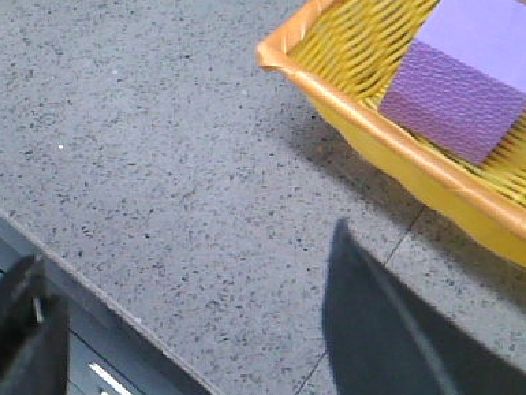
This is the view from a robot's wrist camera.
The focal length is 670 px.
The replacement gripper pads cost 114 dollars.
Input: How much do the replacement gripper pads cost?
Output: The replacement gripper pads cost 114 dollars.
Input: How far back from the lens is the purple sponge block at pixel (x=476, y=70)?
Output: Looks like 0.316 meters.
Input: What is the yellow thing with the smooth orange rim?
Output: A basket
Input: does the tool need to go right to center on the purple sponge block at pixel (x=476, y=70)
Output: Yes
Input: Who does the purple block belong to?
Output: I can't tell from the photo who owns it.
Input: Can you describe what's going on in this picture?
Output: A yellow basket with an orange rim sits on a grey speckled surface, and a purple block rests inside it. Two dark, blurry gripper fingers reach in from the bottom of the view.
